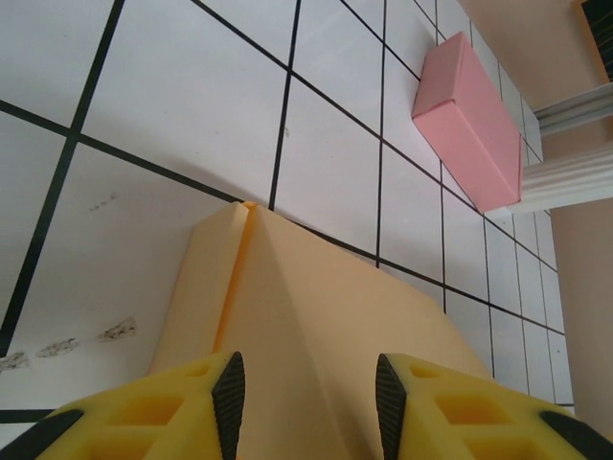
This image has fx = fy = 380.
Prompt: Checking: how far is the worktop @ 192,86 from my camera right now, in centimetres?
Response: 18.9 cm

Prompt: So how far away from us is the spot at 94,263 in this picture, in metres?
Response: 0.145 m

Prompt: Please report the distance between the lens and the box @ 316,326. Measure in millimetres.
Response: 113 mm

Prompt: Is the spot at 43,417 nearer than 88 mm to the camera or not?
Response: no

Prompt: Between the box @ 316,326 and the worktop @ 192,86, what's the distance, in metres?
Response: 0.140 m

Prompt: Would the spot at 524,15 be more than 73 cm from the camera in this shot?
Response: no

